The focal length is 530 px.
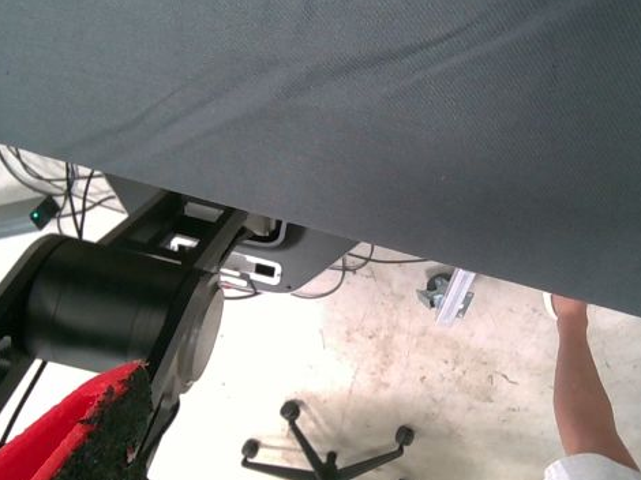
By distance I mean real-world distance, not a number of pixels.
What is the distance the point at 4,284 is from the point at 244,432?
1.764 meters

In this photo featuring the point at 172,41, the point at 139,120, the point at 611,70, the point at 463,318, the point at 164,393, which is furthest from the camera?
the point at 463,318

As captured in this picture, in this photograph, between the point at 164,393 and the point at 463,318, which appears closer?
the point at 164,393

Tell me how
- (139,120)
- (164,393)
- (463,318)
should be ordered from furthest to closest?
(463,318) → (164,393) → (139,120)

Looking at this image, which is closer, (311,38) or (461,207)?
(311,38)

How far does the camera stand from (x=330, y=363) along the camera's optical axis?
174.6cm

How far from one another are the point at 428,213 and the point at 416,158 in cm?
2.4

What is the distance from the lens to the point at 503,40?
15.4cm

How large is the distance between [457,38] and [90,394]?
5.34 inches

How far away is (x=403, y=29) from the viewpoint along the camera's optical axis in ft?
0.519

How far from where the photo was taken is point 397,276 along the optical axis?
1457 millimetres

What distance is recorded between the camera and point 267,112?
184mm

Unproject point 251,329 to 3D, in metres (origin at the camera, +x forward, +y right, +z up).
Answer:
(1.702, -0.219, -0.287)

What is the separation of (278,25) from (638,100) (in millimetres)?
114

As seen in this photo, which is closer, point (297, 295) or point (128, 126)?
point (128, 126)

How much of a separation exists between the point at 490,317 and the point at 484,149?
1405 mm

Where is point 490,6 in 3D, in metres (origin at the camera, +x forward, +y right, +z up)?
(0.149, 0.049, 0.067)

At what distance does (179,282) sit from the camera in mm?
512

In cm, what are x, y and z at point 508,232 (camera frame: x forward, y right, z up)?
(19.5, 7.1, 0.3)

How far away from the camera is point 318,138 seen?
0.186 m

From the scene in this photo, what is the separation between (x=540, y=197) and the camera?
18.3cm

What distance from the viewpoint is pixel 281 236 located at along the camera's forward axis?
3.143ft

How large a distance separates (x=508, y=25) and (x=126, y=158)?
143 millimetres
